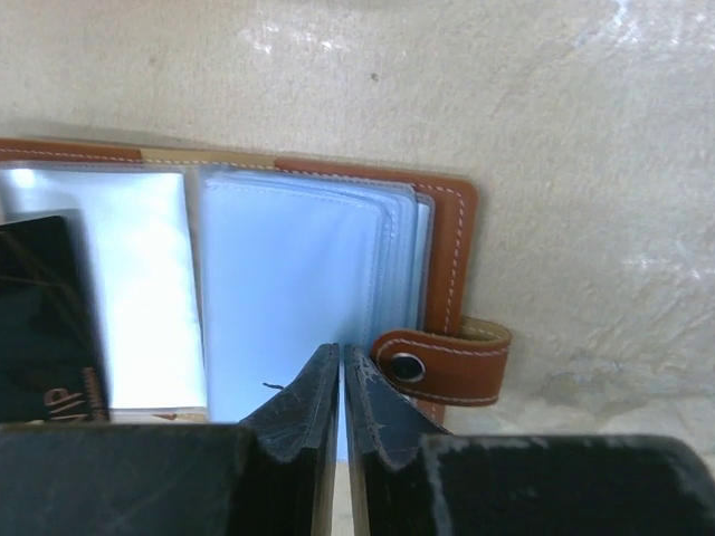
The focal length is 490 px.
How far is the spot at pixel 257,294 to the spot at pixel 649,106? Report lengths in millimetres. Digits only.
114
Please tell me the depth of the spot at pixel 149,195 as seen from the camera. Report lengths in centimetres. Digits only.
14.8
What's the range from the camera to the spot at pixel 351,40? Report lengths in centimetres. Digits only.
12.5
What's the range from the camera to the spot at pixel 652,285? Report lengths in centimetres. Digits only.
12.6
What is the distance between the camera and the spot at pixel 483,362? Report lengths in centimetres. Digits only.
13.1
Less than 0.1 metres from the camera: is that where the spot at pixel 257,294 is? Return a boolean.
false
